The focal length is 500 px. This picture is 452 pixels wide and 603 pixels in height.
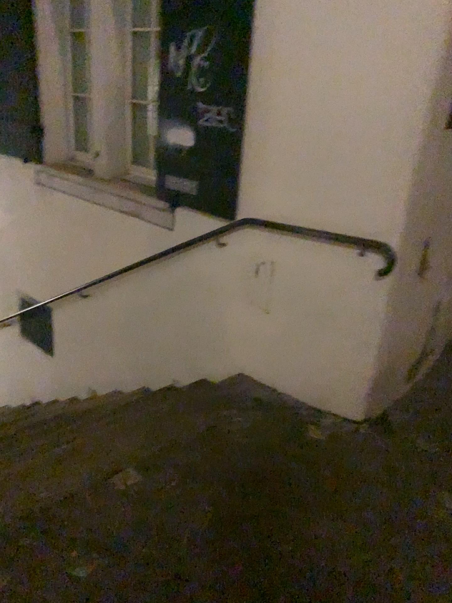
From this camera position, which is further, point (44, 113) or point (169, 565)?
point (44, 113)

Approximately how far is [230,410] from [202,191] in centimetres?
116

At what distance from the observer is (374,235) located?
6.91 ft

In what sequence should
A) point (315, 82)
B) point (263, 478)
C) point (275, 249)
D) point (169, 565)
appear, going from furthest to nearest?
point (275, 249) → point (315, 82) → point (263, 478) → point (169, 565)

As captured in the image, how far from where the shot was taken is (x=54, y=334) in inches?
175

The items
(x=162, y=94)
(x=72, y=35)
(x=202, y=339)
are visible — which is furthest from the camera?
(x=72, y=35)

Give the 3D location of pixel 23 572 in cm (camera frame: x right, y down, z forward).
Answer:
(-62, 86, 155)

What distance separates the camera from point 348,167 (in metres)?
2.11

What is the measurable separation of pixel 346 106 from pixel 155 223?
57.3 inches

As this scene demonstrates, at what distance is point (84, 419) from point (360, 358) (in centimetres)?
166

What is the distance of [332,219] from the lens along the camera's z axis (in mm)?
2238

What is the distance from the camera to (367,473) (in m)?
2.02

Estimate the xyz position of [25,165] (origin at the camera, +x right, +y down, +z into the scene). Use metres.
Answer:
(-1.59, -1.04, 3.99)

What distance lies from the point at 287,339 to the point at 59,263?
2330mm

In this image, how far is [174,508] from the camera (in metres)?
1.80

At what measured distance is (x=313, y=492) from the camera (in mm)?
1902

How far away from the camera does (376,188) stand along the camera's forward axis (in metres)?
2.05

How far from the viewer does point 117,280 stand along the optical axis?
3564 mm

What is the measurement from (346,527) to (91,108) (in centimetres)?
327

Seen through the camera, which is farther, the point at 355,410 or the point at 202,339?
the point at 202,339

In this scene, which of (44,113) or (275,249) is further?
(44,113)

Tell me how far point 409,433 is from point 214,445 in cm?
89

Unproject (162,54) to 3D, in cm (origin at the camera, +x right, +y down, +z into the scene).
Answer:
(-34, -129, 268)
